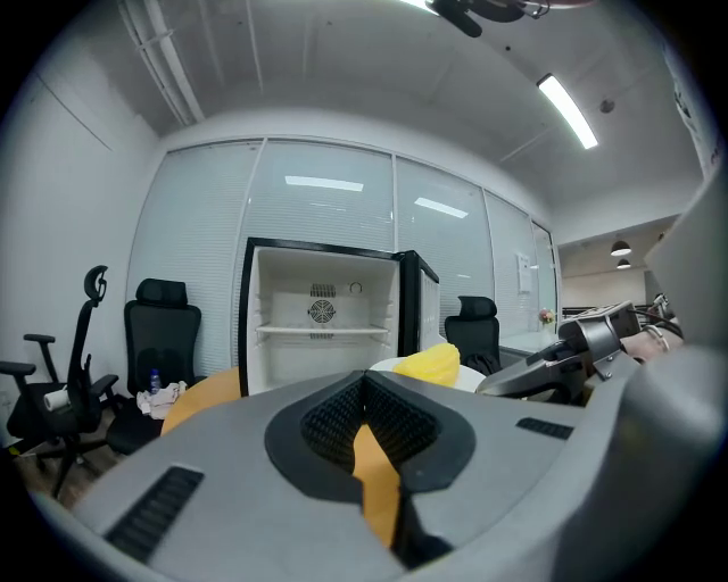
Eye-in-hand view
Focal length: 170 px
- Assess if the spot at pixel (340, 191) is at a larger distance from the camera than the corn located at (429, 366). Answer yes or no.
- Yes.
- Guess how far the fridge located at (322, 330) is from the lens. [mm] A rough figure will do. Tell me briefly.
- 410 mm, roughly.
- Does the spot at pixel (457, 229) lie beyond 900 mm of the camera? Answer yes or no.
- Yes.
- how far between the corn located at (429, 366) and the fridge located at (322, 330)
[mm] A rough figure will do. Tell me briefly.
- roughly 296 mm
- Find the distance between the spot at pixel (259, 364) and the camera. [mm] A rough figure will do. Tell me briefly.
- Approximately 381 mm.
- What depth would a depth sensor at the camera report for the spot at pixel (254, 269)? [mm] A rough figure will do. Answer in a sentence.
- It's about 344 mm away.
